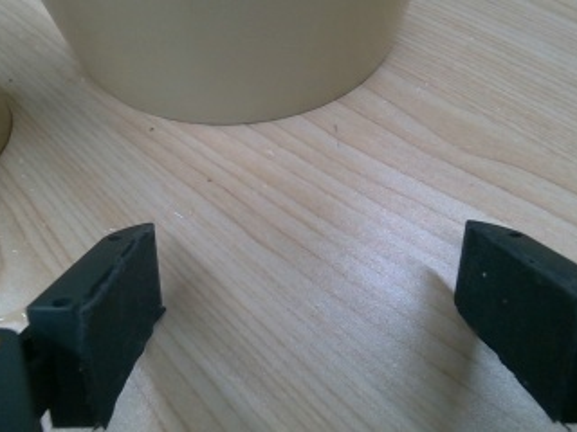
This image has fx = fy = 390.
Check whether the distance from the camera to pixel (192, 269) exceeds 210 millimetres. Yes or no? -> no
Depth check: which is nearer the camera, pixel (134, 402) or pixel (109, 63)? Tell me briefly. -> pixel (134, 402)
How far is pixel (192, 269) located from pixel (85, 179), in mm? Tell me briefly. -> ~47 millimetres
Range to pixel (85, 179), in mm? Tell me briefly. -> 119 millimetres.
Less than 200 millimetres between the lens and pixel (258, 373)? Yes or no? -> yes
